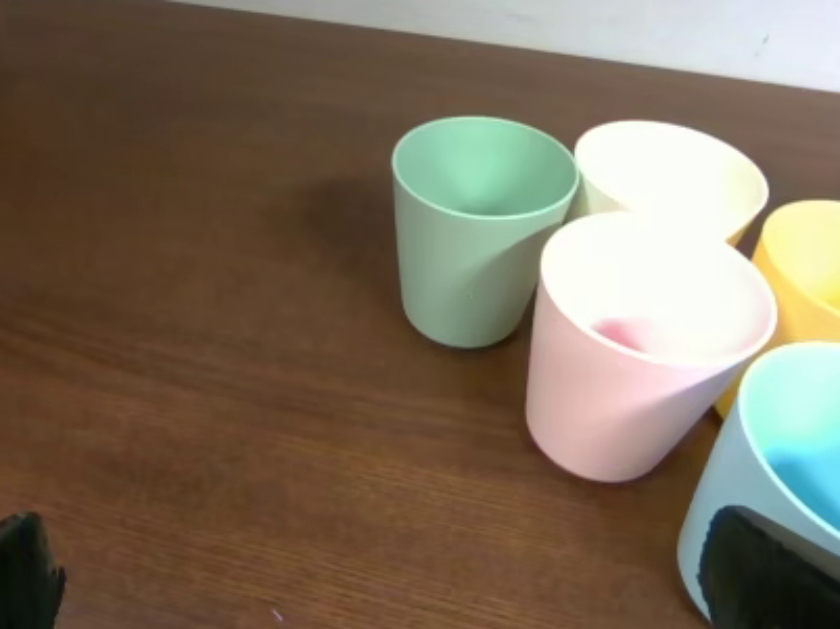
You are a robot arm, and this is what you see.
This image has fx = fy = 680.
Operator: Is the soft pink plastic cup at column 657, row 312 too wide for a 130 mm grip? Yes or no?
Robot: No
Operator: How should the green cup at column 483, row 170 be displaced, using the camera's left/right, up/down and forward/back directions, so that it sits where the soft pink plastic cup at column 657, row 312 is? (Unit: millimetres)
Robot: right: 63, then down: 65, then back: 42
